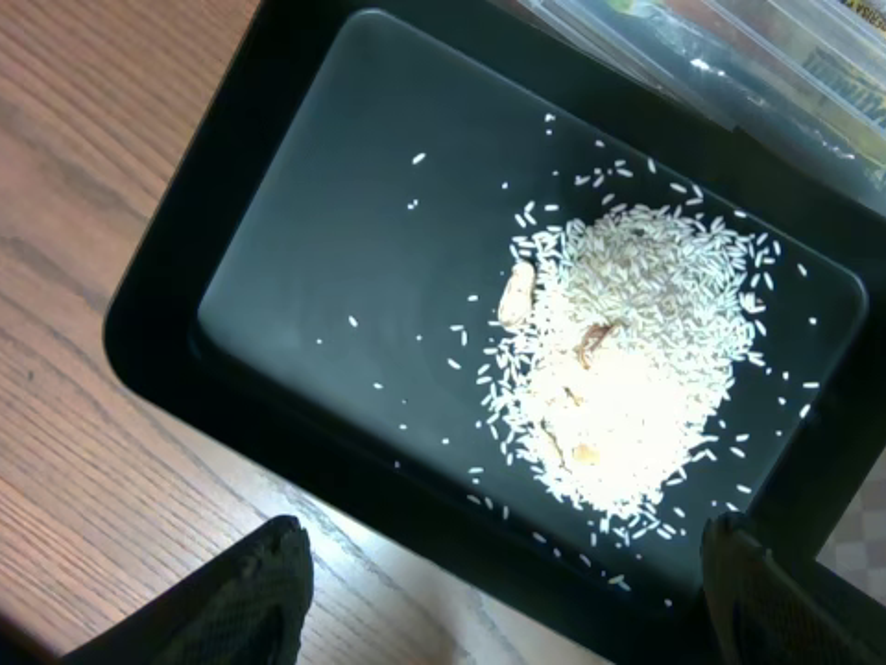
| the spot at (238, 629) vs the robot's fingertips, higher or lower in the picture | lower |
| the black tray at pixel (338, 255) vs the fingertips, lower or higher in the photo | higher |
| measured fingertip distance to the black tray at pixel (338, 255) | 185 millimeters |
